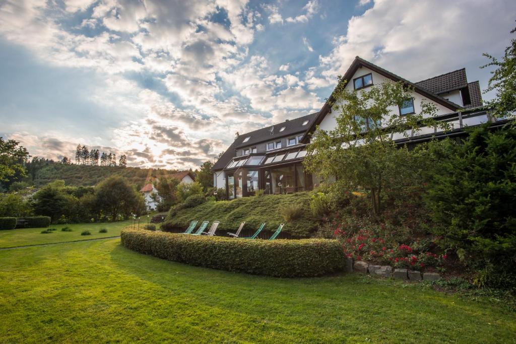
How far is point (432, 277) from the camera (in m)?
5.445
